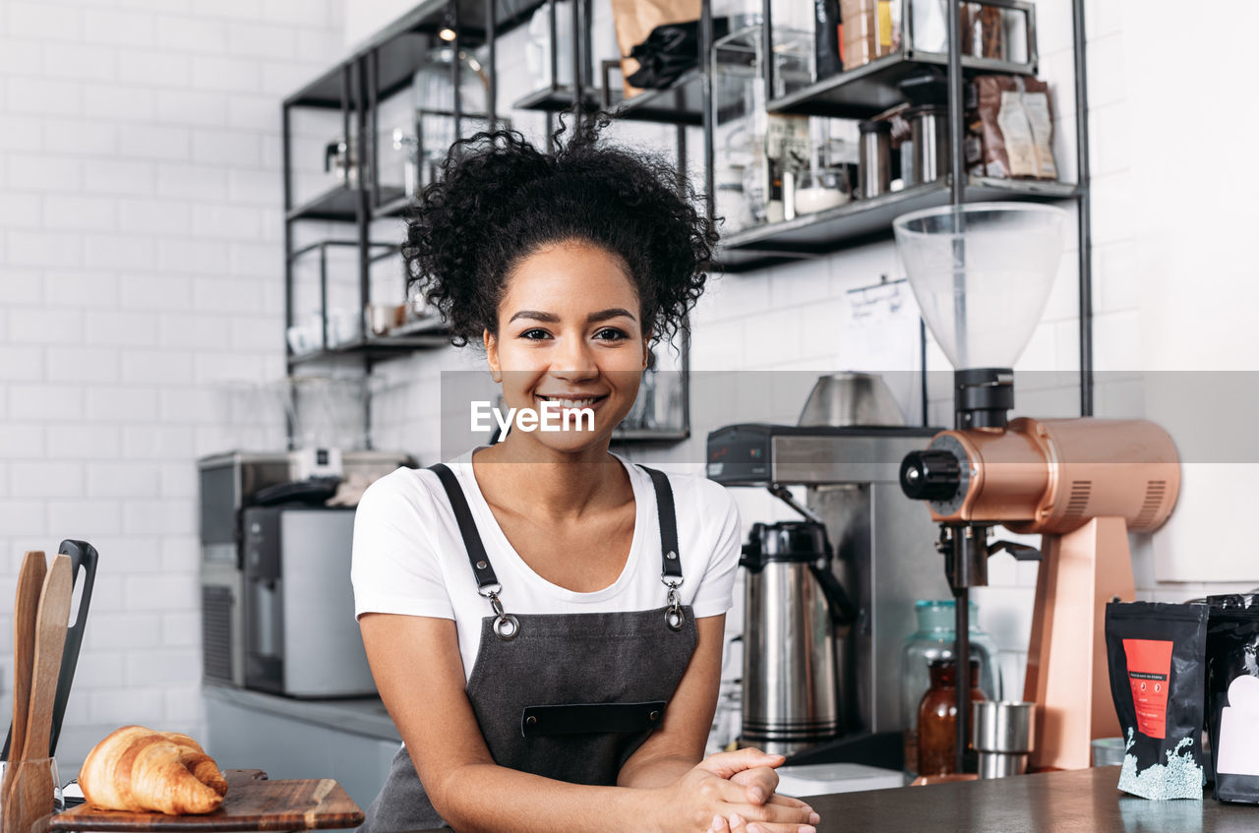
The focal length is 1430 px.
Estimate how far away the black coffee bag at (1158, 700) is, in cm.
145.2
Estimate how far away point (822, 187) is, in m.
2.592
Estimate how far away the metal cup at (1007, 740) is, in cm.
193.6
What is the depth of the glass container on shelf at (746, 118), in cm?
277.1
